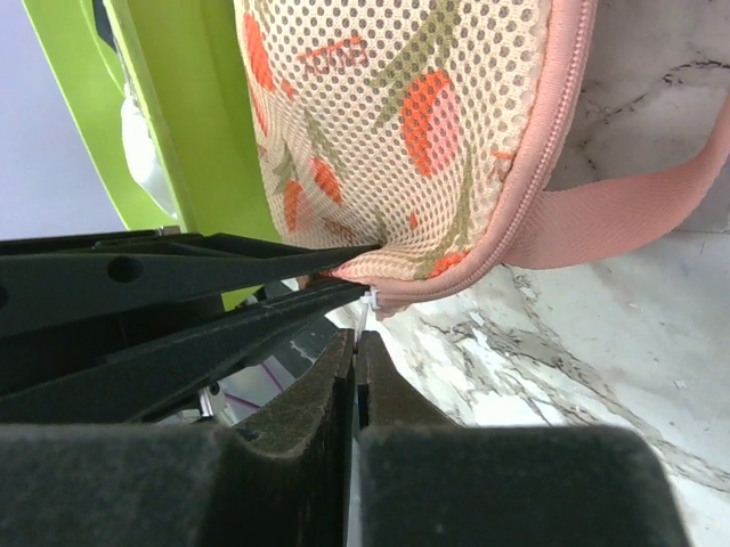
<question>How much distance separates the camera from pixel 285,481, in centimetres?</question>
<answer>From where the picture was taken, pixel 285,481 is about 4.6cm away.</answer>
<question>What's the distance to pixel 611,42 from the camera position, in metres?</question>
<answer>Pixel 611,42 has a depth from the camera of 0.127m.</answer>
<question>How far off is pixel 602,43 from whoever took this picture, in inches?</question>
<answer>The estimated depth of pixel 602,43 from the camera is 5.1in.</answer>
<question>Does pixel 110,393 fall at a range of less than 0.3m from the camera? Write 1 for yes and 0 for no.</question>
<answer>1</answer>
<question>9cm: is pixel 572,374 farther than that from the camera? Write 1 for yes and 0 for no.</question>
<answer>1</answer>
